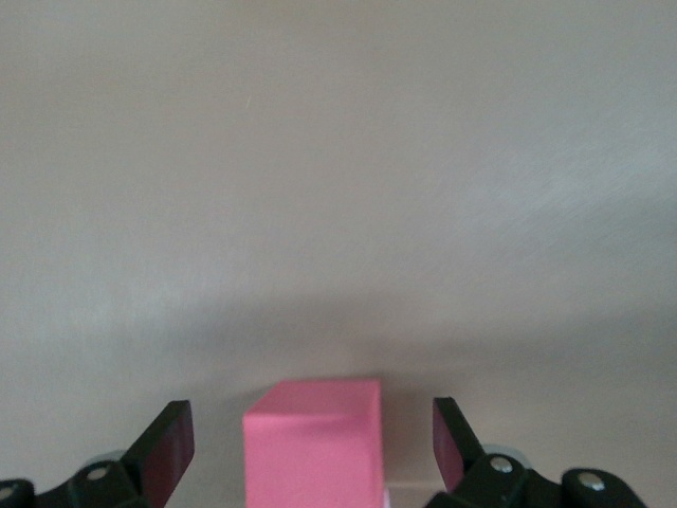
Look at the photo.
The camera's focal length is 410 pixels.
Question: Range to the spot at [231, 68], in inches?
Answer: It's roughly 9.8 inches from the lens.

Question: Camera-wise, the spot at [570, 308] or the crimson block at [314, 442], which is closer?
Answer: The crimson block at [314, 442], by the look of it.

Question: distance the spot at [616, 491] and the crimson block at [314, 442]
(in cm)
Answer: Looks like 11.5 centimetres.

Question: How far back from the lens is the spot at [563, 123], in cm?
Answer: I'd estimate 22.1 centimetres.

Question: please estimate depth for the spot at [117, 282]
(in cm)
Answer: Estimated at 25.7 centimetres.

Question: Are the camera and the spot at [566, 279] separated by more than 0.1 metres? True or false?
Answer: True.

